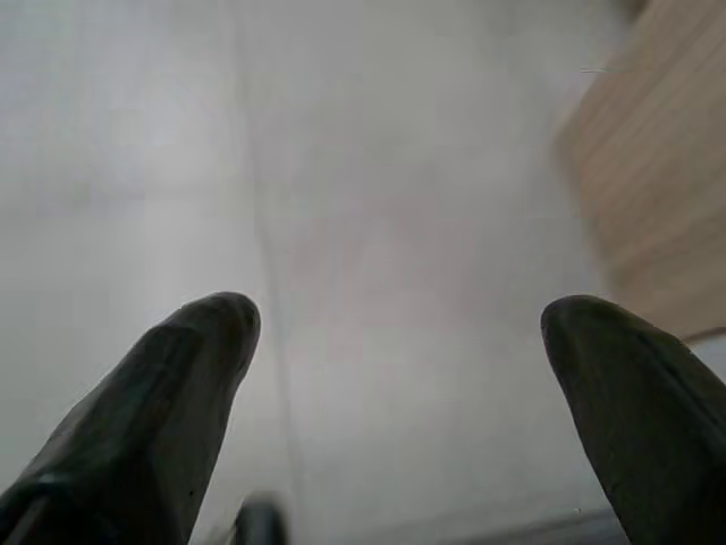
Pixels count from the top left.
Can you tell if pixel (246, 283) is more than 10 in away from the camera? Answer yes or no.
Yes.
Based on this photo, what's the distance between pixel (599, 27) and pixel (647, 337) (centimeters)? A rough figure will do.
111 cm.
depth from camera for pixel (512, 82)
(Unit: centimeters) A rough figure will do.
90 cm.
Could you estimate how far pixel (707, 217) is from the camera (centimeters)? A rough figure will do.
57 cm.
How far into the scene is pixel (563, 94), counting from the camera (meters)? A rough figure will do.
0.90 m.
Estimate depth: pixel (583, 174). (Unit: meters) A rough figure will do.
0.82 m.
